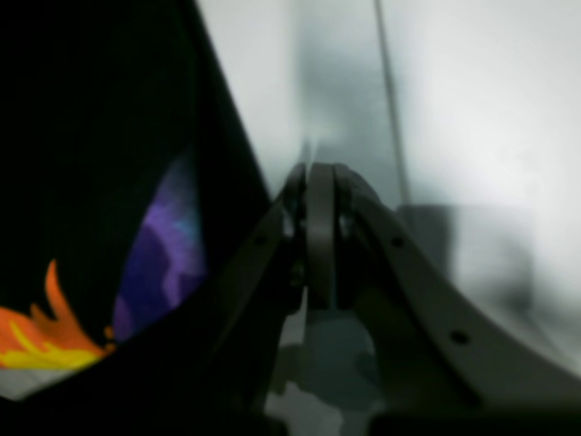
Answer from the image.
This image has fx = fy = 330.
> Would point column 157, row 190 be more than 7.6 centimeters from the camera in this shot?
yep
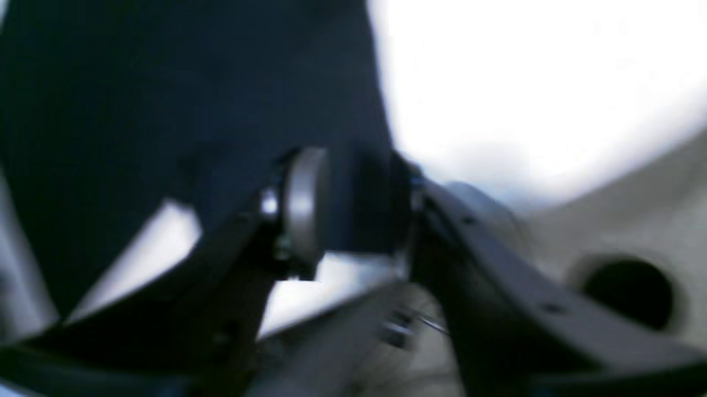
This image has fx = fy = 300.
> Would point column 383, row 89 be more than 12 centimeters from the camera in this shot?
yep
